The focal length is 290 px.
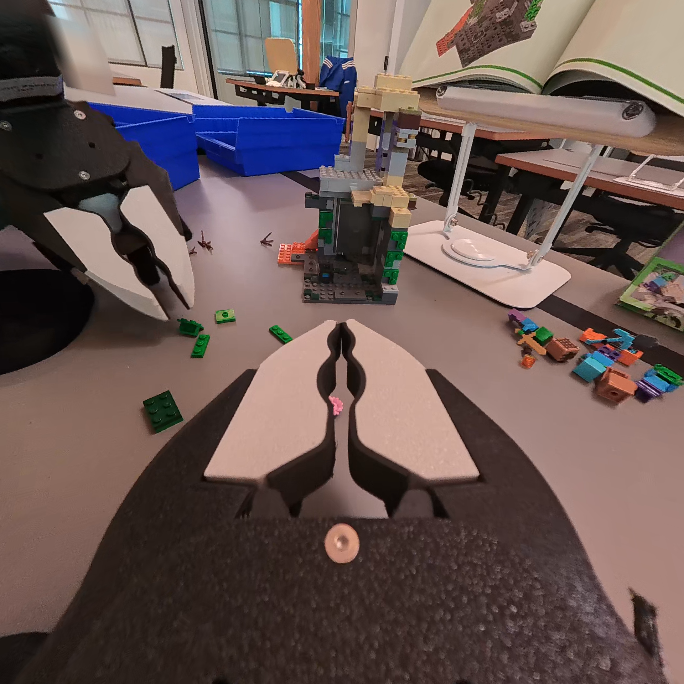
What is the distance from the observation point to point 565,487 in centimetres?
17.3

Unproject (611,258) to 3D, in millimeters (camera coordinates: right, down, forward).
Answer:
(1709, -532, 1820)

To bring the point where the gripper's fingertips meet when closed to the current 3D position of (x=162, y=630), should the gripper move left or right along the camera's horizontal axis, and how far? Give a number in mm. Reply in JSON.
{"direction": "left", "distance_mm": 25}

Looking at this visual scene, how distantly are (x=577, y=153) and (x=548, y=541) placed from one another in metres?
2.373

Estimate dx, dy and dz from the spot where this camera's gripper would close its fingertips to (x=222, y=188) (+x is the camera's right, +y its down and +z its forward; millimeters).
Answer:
(-228, -284, 403)

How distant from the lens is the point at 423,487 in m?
0.062

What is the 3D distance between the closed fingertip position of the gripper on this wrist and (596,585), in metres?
0.116

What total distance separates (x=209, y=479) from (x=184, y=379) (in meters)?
0.169

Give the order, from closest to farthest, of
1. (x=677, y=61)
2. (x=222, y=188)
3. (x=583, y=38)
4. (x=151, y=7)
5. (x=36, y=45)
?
(x=36, y=45) < (x=677, y=61) < (x=583, y=38) < (x=222, y=188) < (x=151, y=7)

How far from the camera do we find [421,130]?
2.469 m

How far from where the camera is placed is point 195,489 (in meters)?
0.062

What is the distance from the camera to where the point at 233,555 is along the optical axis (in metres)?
0.048

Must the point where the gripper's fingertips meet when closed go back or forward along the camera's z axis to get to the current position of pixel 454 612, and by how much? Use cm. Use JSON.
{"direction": "back", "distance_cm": 10.2}

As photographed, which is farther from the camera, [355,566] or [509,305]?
[509,305]

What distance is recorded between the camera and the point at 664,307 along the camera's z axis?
30.9 cm

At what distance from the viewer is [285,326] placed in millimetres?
263

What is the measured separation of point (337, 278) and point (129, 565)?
296mm

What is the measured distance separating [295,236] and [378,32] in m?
5.945

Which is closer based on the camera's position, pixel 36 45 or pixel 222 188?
pixel 36 45

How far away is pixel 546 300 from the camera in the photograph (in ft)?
1.103

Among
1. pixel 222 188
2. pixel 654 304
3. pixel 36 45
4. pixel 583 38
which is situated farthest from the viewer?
pixel 222 188

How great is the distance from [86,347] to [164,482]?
9.04 inches

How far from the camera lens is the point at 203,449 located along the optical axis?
0.228ft

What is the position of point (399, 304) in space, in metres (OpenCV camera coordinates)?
(0.062, -0.041, 0.307)

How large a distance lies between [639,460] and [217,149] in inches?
31.90

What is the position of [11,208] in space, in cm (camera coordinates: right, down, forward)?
(-20.1, -8.2, 17.5)

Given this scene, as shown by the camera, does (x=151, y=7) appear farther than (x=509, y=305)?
Yes
